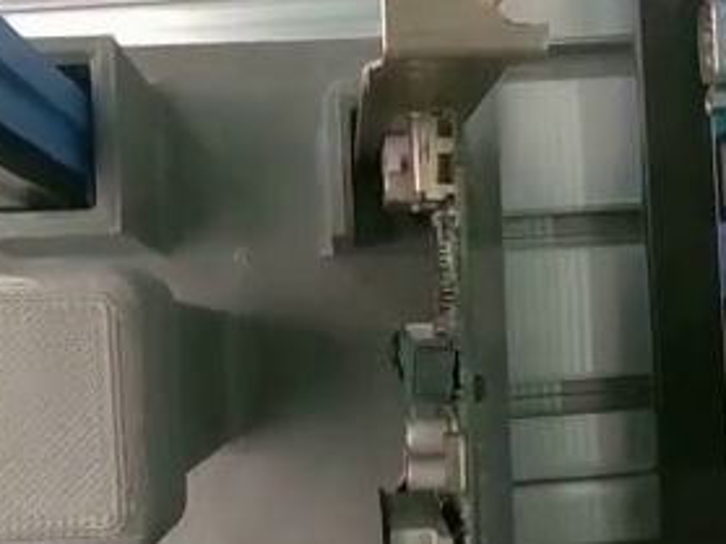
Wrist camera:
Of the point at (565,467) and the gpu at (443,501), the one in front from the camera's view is the gpu at (443,501).
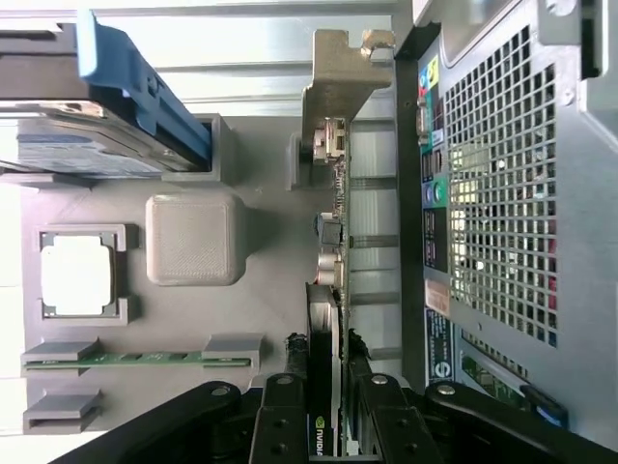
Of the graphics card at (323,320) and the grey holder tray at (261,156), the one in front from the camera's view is the graphics card.
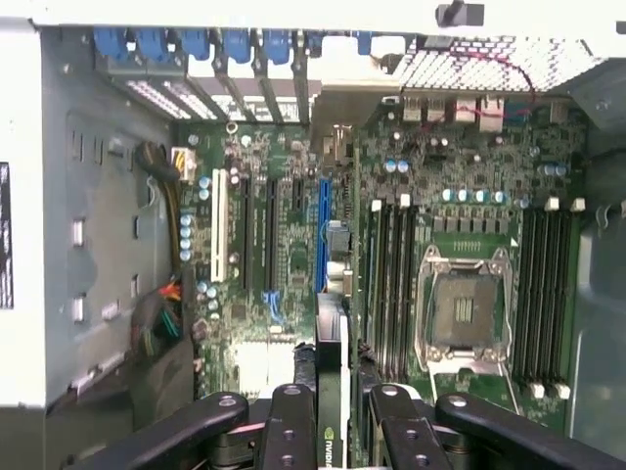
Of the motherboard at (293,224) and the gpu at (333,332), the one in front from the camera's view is the gpu.
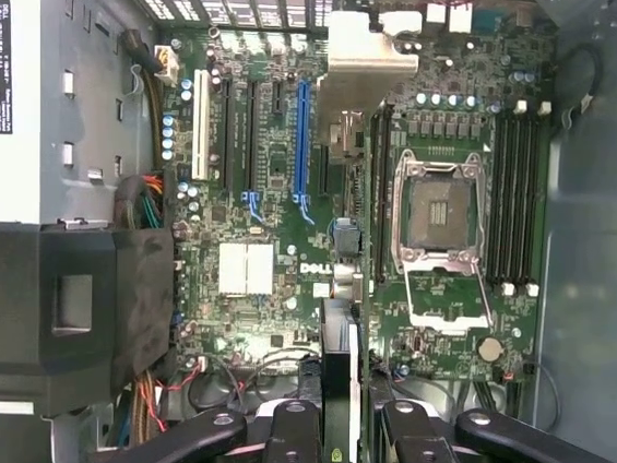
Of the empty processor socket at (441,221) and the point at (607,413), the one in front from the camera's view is the point at (607,413).
